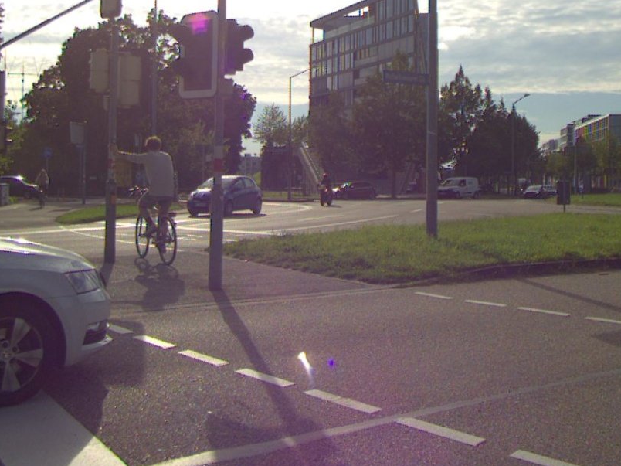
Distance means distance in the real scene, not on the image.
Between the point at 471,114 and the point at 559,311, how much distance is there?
70.2 metres

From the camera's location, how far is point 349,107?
7139 centimetres

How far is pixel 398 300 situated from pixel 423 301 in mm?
264

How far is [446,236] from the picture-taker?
12970 millimetres

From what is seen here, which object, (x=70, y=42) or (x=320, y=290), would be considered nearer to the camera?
(x=320, y=290)

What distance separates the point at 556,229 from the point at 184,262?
7.26 metres

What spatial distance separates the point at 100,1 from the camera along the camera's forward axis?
59.3 ft

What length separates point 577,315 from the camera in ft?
25.0

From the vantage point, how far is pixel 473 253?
1123 cm

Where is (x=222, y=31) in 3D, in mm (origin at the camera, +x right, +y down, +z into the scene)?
(-1046, -2292, 8794)

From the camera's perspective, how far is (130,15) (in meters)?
68.4

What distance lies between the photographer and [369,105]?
71.3 meters

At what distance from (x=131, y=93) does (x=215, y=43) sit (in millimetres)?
3081

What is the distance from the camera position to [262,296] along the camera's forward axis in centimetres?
848

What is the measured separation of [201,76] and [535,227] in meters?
7.76

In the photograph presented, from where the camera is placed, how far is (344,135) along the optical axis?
64.3 meters

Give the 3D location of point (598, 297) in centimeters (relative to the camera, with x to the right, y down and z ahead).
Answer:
(317, 67, 874)

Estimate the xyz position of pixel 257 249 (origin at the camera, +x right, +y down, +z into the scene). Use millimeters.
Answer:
(-869, 241, 12356)

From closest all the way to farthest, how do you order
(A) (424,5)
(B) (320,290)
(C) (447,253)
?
(B) (320,290) < (C) (447,253) < (A) (424,5)

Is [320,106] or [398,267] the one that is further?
[320,106]

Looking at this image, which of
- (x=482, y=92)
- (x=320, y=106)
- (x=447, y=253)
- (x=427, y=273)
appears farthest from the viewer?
(x=482, y=92)

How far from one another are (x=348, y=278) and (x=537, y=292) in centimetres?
227

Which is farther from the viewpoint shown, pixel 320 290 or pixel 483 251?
pixel 483 251
